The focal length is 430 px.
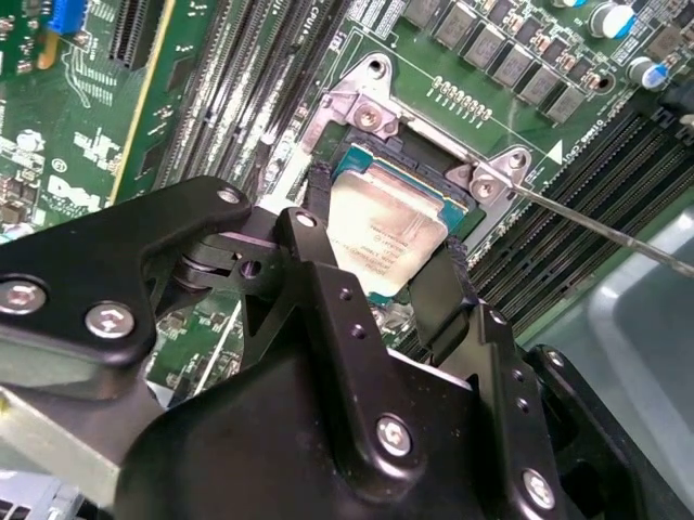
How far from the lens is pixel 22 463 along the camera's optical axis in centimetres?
6.2

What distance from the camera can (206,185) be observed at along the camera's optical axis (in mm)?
103

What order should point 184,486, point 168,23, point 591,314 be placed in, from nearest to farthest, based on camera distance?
point 184,486, point 168,23, point 591,314

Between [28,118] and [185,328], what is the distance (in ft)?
0.340

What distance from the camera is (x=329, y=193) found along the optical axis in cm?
13.0

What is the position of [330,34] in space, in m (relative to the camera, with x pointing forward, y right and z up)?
(0.126, -0.004, 0.066)

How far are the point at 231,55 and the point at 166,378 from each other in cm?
16.6

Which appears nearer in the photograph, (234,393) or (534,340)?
(234,393)

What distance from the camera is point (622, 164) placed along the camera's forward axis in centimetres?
13.9

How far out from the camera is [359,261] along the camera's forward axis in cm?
15.6

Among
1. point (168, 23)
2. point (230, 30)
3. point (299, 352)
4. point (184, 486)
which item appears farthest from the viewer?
point (230, 30)

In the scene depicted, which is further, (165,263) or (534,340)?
(534,340)

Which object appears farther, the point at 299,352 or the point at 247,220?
the point at 247,220

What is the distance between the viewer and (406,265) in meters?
0.156

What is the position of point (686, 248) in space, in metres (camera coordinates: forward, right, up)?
(0.151, 0.121, 0.003)

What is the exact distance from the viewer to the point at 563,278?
0.169m

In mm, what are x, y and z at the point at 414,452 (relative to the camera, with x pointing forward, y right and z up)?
(61, 10, -28)

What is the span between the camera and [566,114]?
129 mm

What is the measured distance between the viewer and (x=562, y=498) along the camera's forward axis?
6.8 centimetres

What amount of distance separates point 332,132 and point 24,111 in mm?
106

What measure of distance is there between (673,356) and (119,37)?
195 mm

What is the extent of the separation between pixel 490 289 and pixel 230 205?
0.115m

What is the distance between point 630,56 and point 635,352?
0.096 meters
